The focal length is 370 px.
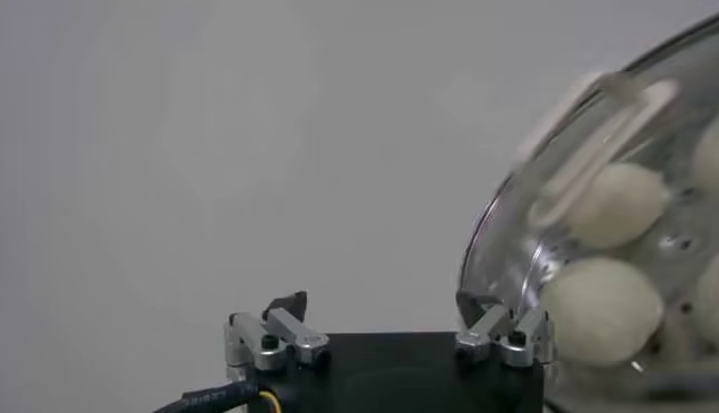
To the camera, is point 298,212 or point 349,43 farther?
point 298,212

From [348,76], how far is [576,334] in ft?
1.386

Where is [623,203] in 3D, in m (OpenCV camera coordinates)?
(0.206, -0.003, 0.285)

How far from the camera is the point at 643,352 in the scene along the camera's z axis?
23.4 centimetres

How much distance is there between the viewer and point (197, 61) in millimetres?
527

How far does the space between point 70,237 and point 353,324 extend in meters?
0.468

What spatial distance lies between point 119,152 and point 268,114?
23.2cm

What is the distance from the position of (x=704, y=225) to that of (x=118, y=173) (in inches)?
26.62

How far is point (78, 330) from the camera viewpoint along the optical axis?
61.8 cm

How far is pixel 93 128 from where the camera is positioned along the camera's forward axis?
545 millimetres

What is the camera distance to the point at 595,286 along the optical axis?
0.804 ft

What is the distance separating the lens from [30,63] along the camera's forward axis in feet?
1.734

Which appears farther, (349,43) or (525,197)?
(349,43)

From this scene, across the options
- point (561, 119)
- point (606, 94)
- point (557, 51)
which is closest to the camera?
point (606, 94)

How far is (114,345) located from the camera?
62.3 cm

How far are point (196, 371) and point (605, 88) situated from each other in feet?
2.298

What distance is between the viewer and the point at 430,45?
0.514m

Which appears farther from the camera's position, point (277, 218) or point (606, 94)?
point (277, 218)

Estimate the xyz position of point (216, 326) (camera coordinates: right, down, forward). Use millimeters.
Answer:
(-236, 198, 612)

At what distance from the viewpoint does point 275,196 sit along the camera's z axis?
0.565 meters

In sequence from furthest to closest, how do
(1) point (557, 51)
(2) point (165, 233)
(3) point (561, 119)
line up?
1. (2) point (165, 233)
2. (1) point (557, 51)
3. (3) point (561, 119)

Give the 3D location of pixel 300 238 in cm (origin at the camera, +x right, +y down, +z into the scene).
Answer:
(-9.1, 4.9, 57.9)

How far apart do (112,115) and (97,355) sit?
40.4 centimetres
